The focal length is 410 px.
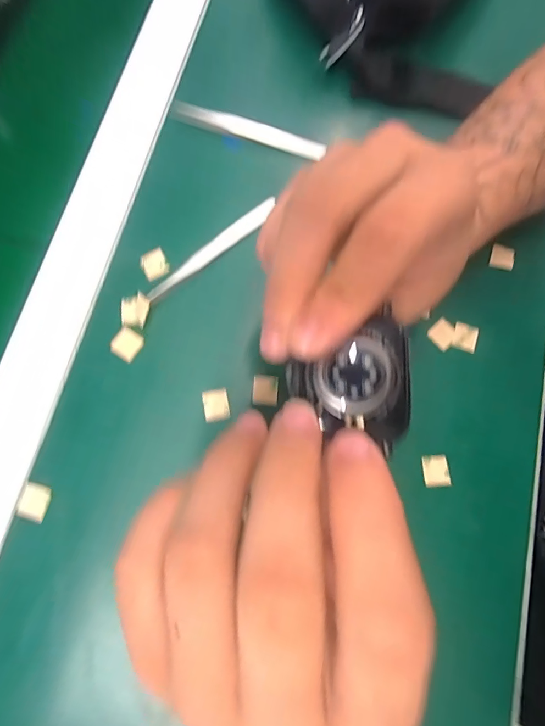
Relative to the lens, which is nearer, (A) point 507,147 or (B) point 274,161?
(A) point 507,147

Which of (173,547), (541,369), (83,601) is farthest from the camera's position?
(541,369)

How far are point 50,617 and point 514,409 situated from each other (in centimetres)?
30.3

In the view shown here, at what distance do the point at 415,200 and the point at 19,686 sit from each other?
301mm

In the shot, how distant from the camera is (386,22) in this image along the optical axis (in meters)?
0.304

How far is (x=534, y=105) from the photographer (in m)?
0.229

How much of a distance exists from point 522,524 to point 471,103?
300 millimetres

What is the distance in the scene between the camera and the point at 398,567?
8.5 cm

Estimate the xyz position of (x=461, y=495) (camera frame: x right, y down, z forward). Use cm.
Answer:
(11.4, 8.0, 25.0)

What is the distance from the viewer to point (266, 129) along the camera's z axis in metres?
0.296

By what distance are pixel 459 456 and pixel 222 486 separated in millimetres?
194

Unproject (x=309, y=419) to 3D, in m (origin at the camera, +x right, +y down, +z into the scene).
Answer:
(0.010, 0.016, 0.116)

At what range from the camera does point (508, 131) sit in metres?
0.225

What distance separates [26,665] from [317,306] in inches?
10.02

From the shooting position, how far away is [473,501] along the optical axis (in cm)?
24.9

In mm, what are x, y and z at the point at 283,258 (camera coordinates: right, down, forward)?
(3, -32, 128)

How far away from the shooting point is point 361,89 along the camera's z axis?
31.1 cm

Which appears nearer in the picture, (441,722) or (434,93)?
(441,722)

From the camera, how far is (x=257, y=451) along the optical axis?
124 mm

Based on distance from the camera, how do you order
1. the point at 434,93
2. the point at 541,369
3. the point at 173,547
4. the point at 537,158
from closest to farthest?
the point at 173,547 → the point at 537,158 → the point at 541,369 → the point at 434,93

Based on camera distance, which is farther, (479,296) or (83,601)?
(479,296)

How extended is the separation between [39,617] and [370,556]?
9.17 inches

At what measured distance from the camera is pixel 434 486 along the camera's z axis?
25.1 centimetres
